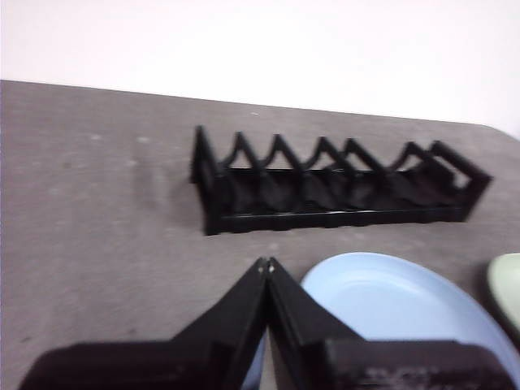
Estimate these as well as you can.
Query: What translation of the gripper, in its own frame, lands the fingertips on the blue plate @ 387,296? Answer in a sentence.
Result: Using the gripper's own axes, the move from the fingertips to the blue plate @ 387,296 is 12.5 centimetres right, 16.1 centimetres down and 20.7 centimetres forward.
